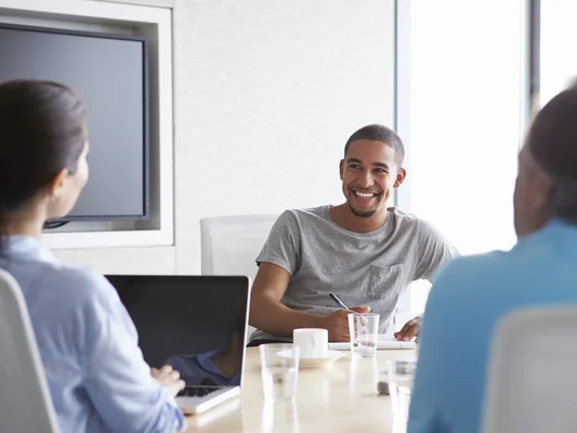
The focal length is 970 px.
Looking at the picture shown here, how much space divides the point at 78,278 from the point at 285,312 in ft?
4.83

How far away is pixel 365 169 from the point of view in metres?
3.27

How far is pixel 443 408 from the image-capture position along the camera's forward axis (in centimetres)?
122

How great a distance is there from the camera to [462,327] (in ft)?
3.87

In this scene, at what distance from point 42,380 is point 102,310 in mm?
208

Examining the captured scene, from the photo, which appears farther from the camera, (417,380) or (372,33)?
(372,33)

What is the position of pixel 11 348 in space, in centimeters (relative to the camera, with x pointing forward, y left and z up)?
(120, 34, -16)

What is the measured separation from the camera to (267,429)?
1.65 metres

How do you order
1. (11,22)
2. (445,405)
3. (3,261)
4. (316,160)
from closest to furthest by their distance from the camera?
(445,405) → (3,261) → (11,22) → (316,160)

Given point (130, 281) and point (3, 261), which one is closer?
point (3, 261)

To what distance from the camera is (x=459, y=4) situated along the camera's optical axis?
5.47m

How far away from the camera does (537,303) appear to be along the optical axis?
112cm

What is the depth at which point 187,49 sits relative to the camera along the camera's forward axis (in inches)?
182

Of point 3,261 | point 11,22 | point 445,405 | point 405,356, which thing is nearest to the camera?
point 445,405

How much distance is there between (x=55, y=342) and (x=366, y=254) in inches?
73.5

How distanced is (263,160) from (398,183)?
1.61m

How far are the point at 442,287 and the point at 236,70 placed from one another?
12.1 ft

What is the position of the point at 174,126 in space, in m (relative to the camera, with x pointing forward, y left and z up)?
(4.60, 0.54, 0.43)

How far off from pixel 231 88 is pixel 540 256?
3.75 meters

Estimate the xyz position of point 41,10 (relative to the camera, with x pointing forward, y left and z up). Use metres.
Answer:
(4.19, 1.06, 0.89)

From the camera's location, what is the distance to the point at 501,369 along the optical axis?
94cm

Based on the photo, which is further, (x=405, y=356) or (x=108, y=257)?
(x=108, y=257)

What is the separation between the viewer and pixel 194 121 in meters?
4.67
